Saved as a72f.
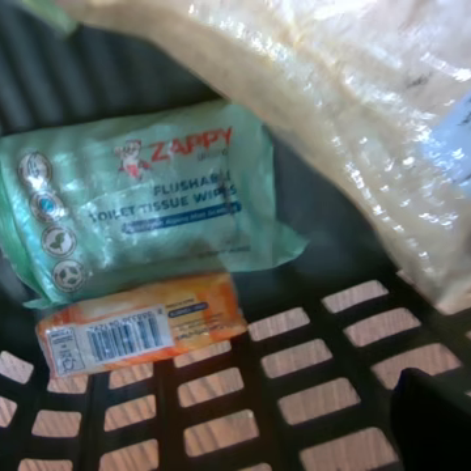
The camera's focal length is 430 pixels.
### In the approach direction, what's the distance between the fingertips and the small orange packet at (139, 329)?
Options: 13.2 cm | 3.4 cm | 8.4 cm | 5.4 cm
5.4 cm

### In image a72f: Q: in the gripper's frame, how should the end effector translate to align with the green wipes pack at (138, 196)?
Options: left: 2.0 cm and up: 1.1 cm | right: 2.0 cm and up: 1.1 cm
left: 2.0 cm and up: 1.1 cm

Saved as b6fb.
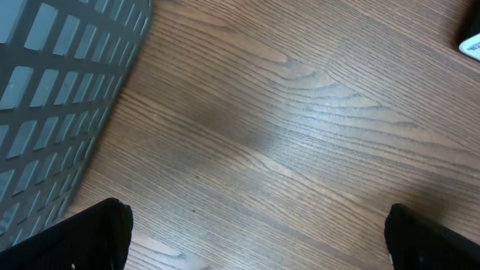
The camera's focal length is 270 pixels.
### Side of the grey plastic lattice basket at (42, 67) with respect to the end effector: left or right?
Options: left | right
left

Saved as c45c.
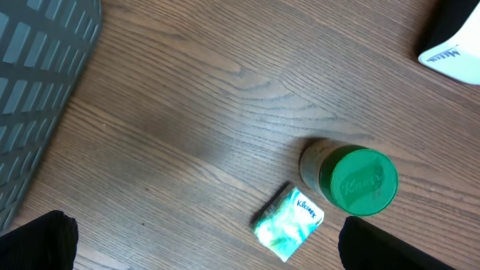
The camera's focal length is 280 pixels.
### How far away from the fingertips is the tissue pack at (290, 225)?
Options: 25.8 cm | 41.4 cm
25.8 cm

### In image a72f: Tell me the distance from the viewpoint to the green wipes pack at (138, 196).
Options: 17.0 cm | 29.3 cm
17.0 cm

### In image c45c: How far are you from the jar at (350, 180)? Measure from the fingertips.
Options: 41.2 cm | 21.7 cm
21.7 cm

